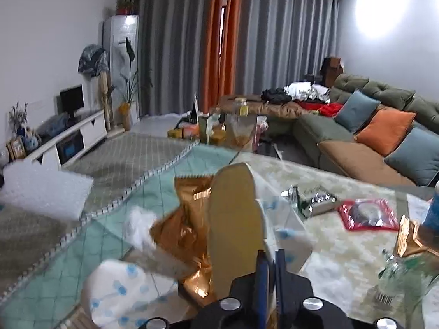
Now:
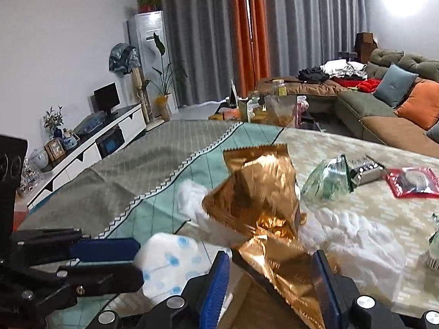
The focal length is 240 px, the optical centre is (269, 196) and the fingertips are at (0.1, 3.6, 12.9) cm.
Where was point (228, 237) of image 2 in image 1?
[175, 268]
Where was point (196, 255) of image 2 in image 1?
[144, 285]
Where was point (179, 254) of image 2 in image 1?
[127, 282]
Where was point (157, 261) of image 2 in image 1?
[106, 288]
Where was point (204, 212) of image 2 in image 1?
[152, 241]
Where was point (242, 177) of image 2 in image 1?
[190, 209]
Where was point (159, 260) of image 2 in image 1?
[108, 287]
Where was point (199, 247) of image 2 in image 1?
[147, 276]
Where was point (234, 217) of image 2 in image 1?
[181, 248]
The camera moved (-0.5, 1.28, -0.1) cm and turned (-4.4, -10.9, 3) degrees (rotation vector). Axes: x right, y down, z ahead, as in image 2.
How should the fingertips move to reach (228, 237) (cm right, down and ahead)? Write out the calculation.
In image 1: (175, 268)
Lens distortion: too large to triangulate
Depth by eye ≈ 19.2 cm
Right of the camera = (x − centre x) × depth / focal length = (228 − 269) × 19.2 / 240 = -3.3 cm
Down from the camera = (y − centre y) × depth / focal length = (237 − 196) × 19.2 / 240 = 3.3 cm
Offset = (right, down, depth) − fingertips = (-3.3, 3.3, 19.2) − (0.1, 3.6, 12.9) = (-3.4, -0.3, 6.3) cm
Would the fingertips close on that exact spot? no
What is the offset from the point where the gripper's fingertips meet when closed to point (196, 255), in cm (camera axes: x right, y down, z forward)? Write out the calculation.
In image 1: (144, 285)
Lens distortion: too large to triangulate
Depth by eye ≈ 17.1 cm
Right of the camera ≈ -5.5 cm
Down from the camera ≈ 4.5 cm
Offset = (right, down, depth) − fingertips = (-5.5, 4.5, 17.1) − (0.1, 3.6, 12.9) = (-5.6, 0.9, 4.2) cm
Would the fingertips close on that exact spot? no
